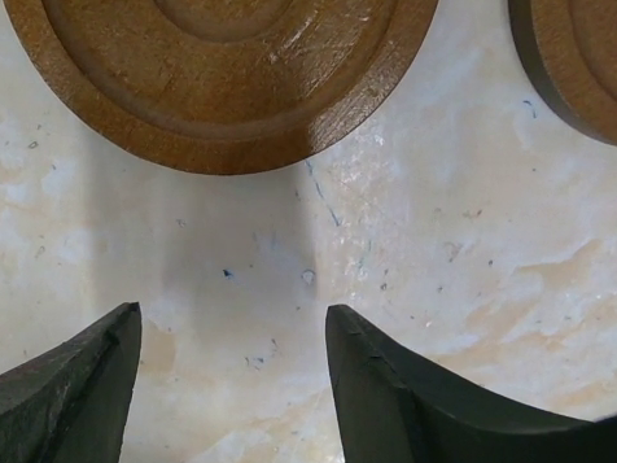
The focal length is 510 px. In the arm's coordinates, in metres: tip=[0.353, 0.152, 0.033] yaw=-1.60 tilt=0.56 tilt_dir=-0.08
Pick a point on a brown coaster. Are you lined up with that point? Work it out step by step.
Brown coaster: pixel (222, 51)
Going straight down, the gripper lands at: (232, 289)
Offset right in the image ≈ -0.003 m
Offset up in the image ≈ 0.072 m
Image right, in the arm's axes = (cos(yaw), sin(yaw)) = (cos(-1.60), sin(-1.60)) = (-0.029, -1.000)
Image up, in the arm's axes = (-sin(yaw), cos(yaw)) = (1.000, -0.029)
Move = offset right × image right + offset up × image up = -0.003 × (-0.029, -1.000) + 0.072 × (1.000, -0.029) = (0.072, 0.001) m
New position = tip + move = (0.353, 0.152) + (0.072, 0.001) = (0.425, 0.153) m
Length of the move = √(0.072² + 0.001²) = 0.072 m
Lined up (within 0.02 m)? 0.072 ≥ 0.02, so no
